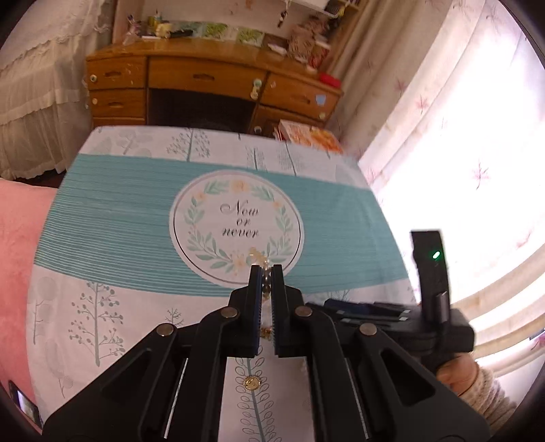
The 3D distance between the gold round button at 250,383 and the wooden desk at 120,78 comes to 106.1 centimetres.
